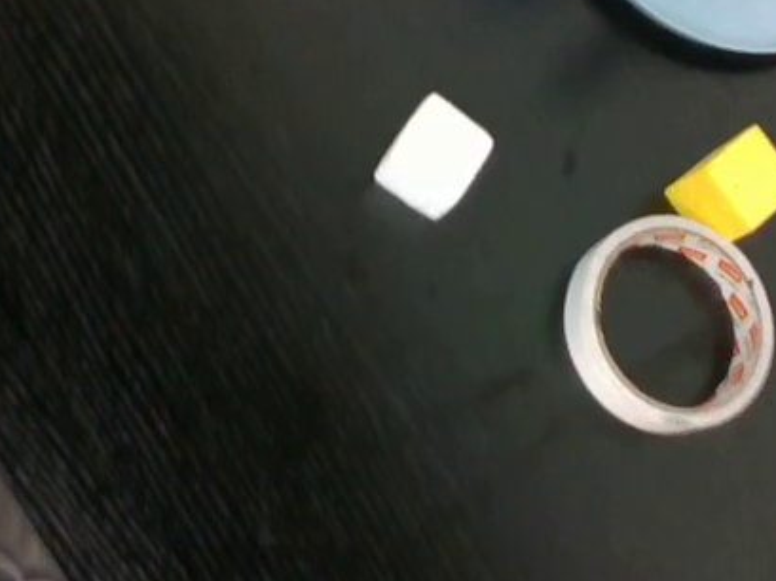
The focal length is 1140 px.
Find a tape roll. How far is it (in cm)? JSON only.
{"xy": [672, 327], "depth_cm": 51.6}
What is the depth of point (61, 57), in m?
0.449
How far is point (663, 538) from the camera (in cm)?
49.3
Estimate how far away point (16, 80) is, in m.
0.441
